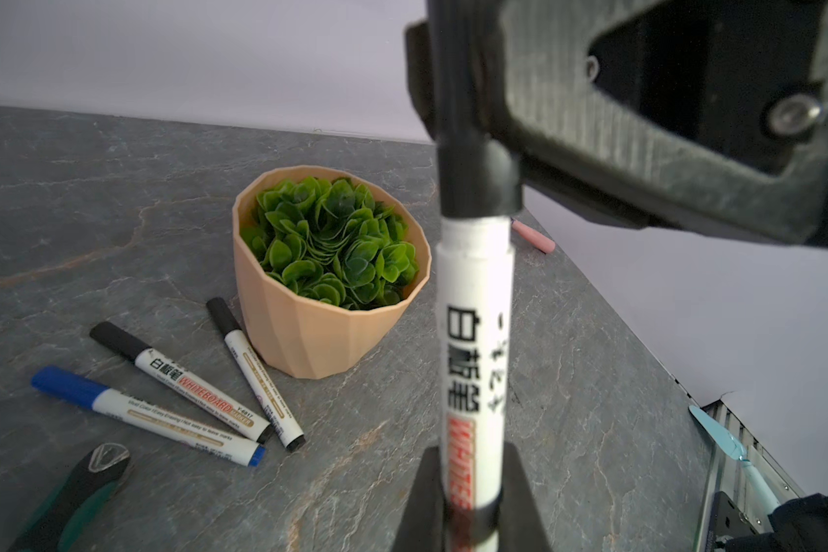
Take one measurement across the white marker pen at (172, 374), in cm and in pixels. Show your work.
Actual size: about 13.8 cm
Endpoints: (95, 326), (269, 436)
Size in pixels = sqrt((269 - 95)^2 + (436 - 326)^2) = 206 px
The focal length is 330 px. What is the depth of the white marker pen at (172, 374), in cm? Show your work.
Distance from the camera = focal length * actual size / size in pixels = 330 * 13.8 / 206 = 22.1 cm
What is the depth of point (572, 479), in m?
0.360
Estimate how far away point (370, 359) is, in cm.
32.7
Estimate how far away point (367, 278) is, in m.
0.237
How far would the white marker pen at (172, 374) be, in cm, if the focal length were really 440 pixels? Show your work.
Distance from the camera = focal length * actual size / size in pixels = 440 * 13.8 / 206 = 29.5 cm
